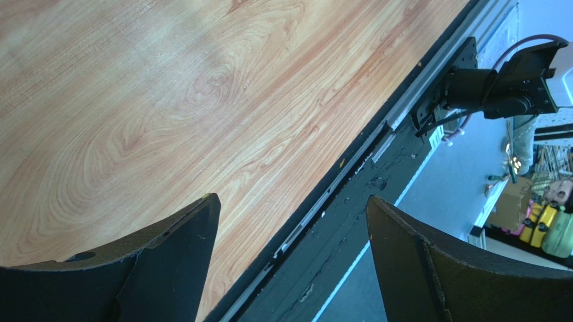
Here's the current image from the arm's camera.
**Question:** Please report the distance between the lens and pixel (x=362, y=110).
**Answer:** 37 centimeters

**Question:** Please report the distance between the lens and pixel (x=330, y=226).
**Answer:** 38 centimeters

**Question:** Please report the distance between the lens and pixel (x=196, y=158).
**Answer:** 25 centimeters

**Question:** Please report the distance between the lens and pixel (x=15, y=96).
**Answer:** 17 centimeters

**Question:** Please report the distance between the lens and pixel (x=271, y=143).
**Answer:** 29 centimeters

